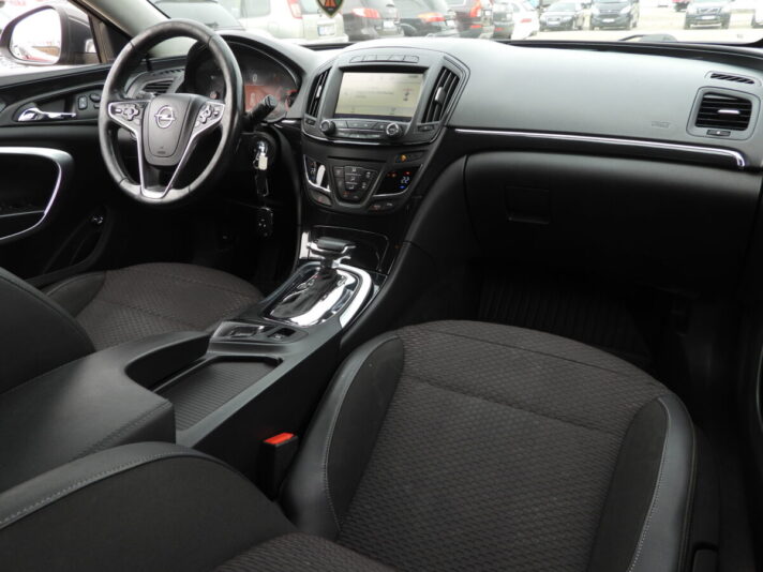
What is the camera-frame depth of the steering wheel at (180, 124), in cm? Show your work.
Edge pixels: (169, 19), (168, 205)
True size across the line of sight ≈ 39.0 cm
Apparent size = √((169 - 168)² + (205 - 19)²) = 186 px
Focal length ≈ 530 px
Depth = focal length · true size / apparent size = 530 · 39.0 / 186 = 111.1 cm
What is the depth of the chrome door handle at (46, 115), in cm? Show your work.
Edge pixels: (17, 117), (76, 114)
True size across the line of sight ≈ 13.5 cm
Apparent size = √((76 - 17)² + (117 - 114)²) = 59 px
Depth = focal length · true size / apparent size = 530 · 13.5 / 59 = 121.3 cm
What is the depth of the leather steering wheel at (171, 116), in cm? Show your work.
Edge pixels: (171, 19), (171, 204)
True size across the line of sight ≈ 38.9 cm
Apparent size = 204 - 19 = 185 px
Depth = focal length · true size / apparent size = 530 · 38.9 / 185 = 111.4 cm
